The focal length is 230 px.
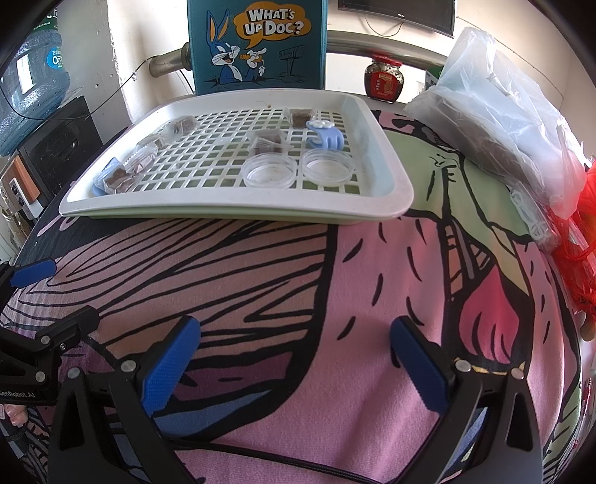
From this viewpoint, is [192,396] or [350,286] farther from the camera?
[350,286]

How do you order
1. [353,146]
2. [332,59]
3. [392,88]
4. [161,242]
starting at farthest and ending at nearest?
[332,59], [392,88], [353,146], [161,242]

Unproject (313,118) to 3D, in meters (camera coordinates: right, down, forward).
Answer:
(0.019, -0.143, 0.215)

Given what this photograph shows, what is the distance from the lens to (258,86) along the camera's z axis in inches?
13.73

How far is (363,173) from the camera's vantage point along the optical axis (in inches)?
6.90

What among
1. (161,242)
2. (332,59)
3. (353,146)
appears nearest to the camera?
(161,242)

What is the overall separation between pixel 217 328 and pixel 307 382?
0.179 ft

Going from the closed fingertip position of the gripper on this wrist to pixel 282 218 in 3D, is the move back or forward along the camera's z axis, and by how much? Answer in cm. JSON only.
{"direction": "forward", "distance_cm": 2.0}

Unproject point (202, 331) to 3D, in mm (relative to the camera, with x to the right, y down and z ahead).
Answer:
(-50, 43, 111)

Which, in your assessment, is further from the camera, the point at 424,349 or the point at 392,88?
the point at 392,88

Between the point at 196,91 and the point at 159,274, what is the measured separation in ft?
1.379

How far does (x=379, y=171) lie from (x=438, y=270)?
0.270 ft

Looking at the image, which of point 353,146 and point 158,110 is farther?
point 158,110

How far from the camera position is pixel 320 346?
0.108 metres

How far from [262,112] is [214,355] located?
28.9cm

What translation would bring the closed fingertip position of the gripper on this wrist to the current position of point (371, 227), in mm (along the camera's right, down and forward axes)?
(53, -54, 26)

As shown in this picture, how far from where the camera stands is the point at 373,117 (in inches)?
8.01

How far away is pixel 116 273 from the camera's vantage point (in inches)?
5.15

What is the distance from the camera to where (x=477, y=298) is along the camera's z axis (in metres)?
0.117

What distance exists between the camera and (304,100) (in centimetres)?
26.7

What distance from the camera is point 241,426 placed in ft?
0.269

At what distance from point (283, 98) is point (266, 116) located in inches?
1.95

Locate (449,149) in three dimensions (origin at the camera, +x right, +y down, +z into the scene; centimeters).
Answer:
(21.6, -14.3, 24.3)

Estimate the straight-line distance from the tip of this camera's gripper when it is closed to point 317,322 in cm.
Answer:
1.7

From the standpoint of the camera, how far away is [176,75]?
45.0 cm

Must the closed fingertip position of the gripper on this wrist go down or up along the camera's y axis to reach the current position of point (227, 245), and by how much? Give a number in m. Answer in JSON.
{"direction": "up", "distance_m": 0.040}

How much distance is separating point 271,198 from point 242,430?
118mm
